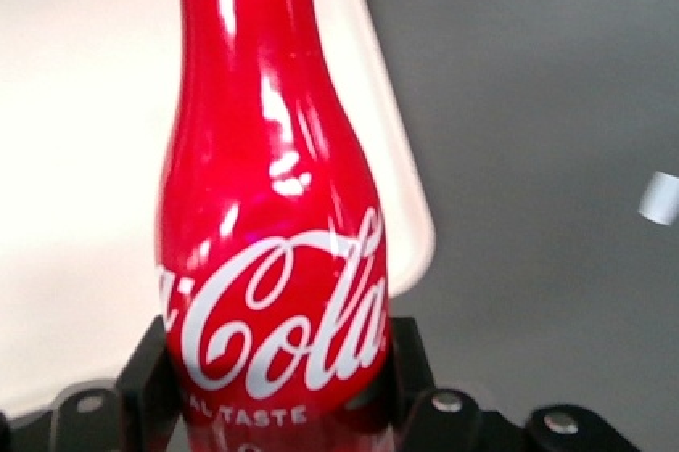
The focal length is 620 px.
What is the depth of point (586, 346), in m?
0.37
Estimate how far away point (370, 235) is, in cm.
11.3
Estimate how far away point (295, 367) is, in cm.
10.8
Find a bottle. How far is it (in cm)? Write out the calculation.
Location: (271, 222)
Edges: (161, 189), (372, 180)
Span in pixels = sqrt((372 - 161)^2 + (189 - 180)^2) = 211 px
Physical span ≈ 3.8 cm
Distance = focal length * physical span / span in pixels = 620 * 3.8 / 211 = 11.2 cm
